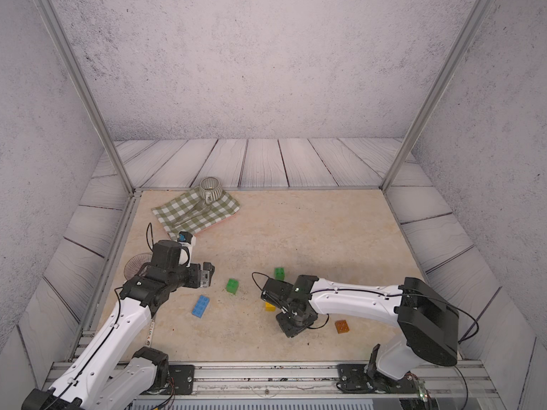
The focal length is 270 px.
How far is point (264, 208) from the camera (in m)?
1.175
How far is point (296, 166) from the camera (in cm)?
119.4
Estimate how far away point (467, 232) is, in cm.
82.0
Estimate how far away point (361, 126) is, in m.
1.040
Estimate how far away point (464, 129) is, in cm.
82.1
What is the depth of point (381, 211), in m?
1.157
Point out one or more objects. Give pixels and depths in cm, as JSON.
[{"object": "orange lego brick", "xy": [341, 326], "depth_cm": 82.7}, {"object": "green lego brick loose", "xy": [232, 285], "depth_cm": 90.0}, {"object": "striped ceramic cup", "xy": [211, 190], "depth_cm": 113.1}, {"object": "aluminium base rail", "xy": [453, 385], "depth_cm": 74.2}]
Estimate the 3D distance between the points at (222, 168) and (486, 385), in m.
1.106
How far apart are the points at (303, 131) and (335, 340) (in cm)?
74.6
